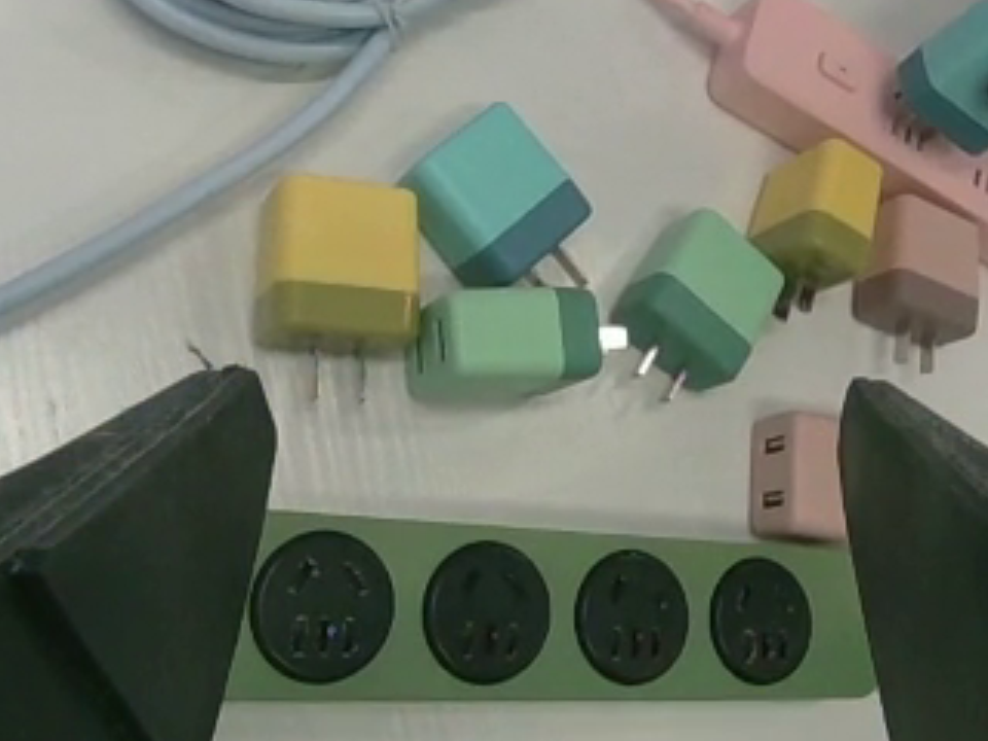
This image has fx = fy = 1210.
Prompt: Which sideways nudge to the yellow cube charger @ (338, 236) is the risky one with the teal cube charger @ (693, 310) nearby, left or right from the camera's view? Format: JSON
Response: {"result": "right"}

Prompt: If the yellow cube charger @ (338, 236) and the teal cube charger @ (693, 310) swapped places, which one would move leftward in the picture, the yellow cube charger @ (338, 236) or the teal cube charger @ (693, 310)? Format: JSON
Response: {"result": "the teal cube charger"}

